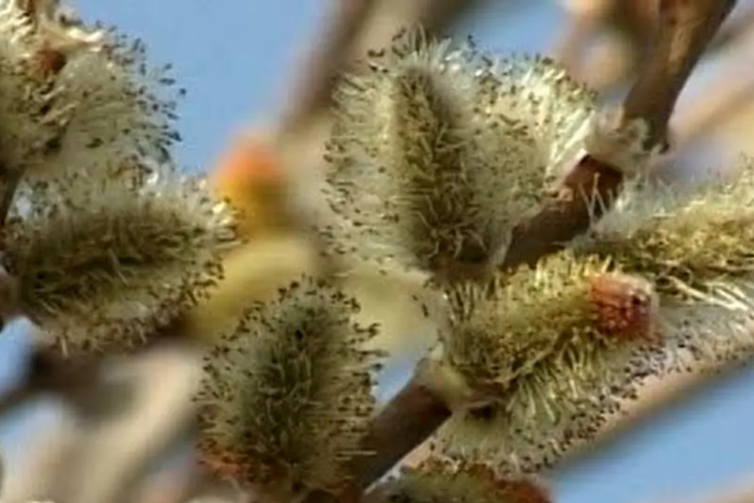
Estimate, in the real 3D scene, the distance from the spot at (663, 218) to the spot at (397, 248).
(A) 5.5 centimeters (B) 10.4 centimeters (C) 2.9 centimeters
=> (C) 2.9 centimeters
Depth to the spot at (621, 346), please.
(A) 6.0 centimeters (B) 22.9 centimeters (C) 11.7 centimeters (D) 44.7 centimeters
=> (D) 44.7 centimeters
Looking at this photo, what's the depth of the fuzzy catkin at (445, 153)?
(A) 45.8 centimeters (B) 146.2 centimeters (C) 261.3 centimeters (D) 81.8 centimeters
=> (A) 45.8 centimeters
